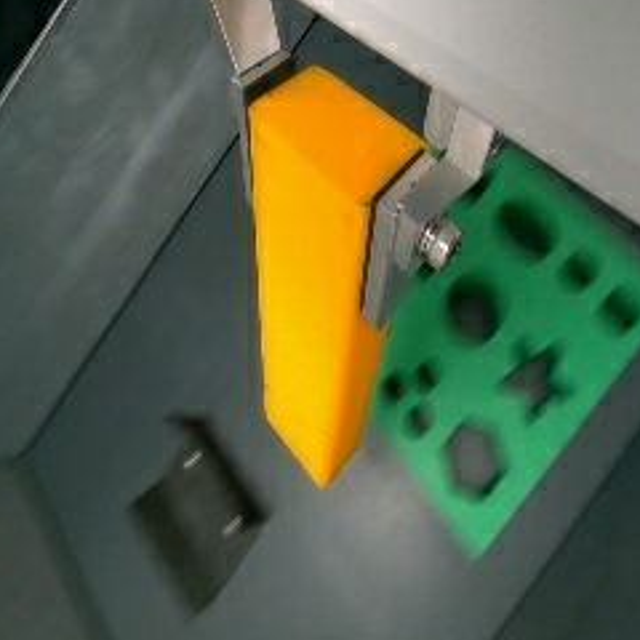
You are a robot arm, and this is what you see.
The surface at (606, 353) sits 35.5 centimeters from the camera.
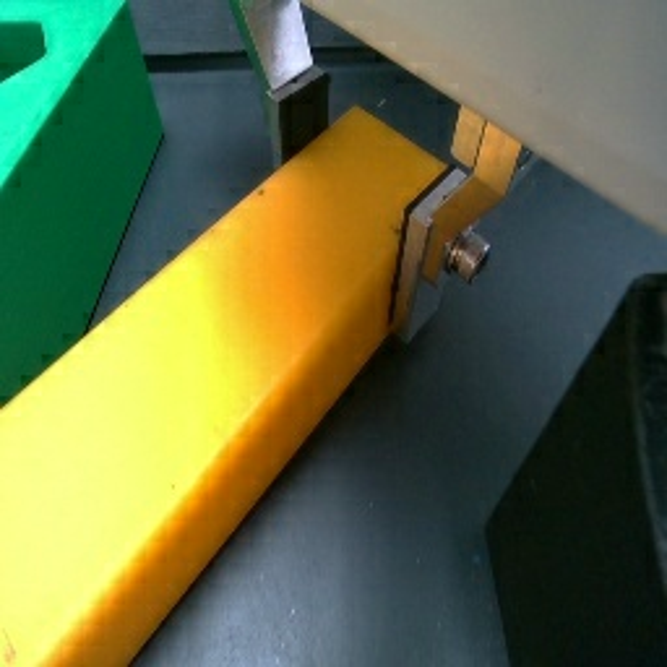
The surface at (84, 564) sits 8.1 centimeters from the camera.
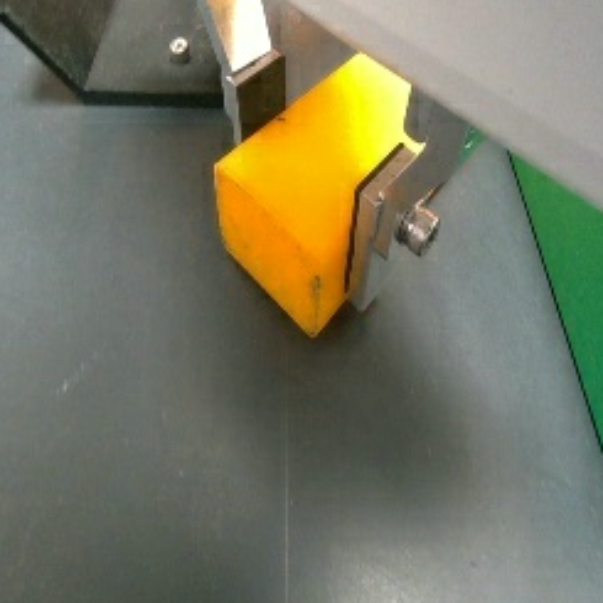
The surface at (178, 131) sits 18.9 centimeters from the camera.
